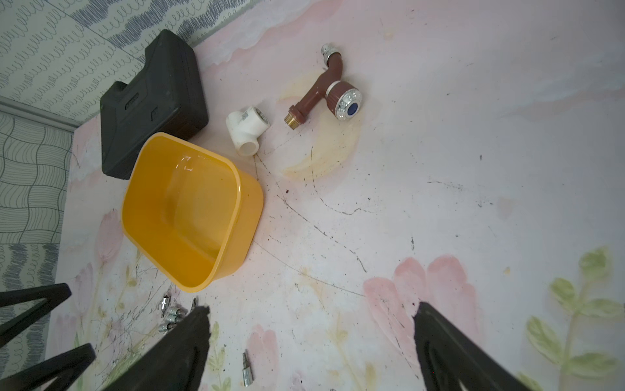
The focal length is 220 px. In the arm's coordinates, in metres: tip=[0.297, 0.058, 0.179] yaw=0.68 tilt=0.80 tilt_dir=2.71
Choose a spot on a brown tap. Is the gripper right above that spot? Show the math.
Brown tap: pixel (331, 91)
Spot straight below the gripper: (373, 275)
Gap right in the image ≈ -0.030 m
Gap up in the image ≈ 0.198 m
Image right, in the arm's axes = (cos(yaw), sin(yaw)) = (cos(0.68), sin(0.68)) = (0.778, 0.629)
Image up, in the arm's axes = (-sin(yaw), cos(yaw)) = (-0.629, 0.778)
Move = gap right × image right + gap up × image up = -0.030 × (0.778, 0.629) + 0.198 × (-0.629, 0.778) = (-0.148, 0.135) m
New position = tip + move = (0.297, 0.058) + (-0.148, 0.135) = (0.149, 0.193) m
Distance to move = √((-0.148)² + 0.135²) = 0.200 m
Lined up (within 0.02 m)? 0.200 ≥ 0.02, so no
